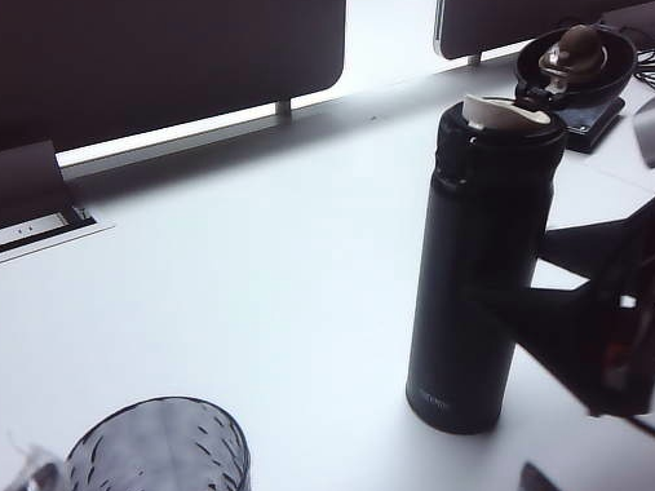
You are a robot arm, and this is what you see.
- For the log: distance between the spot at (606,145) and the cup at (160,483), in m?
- 0.689 metres
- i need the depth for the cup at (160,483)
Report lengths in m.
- 0.304 metres
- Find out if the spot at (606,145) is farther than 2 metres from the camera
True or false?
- False
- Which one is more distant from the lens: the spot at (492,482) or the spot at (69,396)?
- The spot at (69,396)
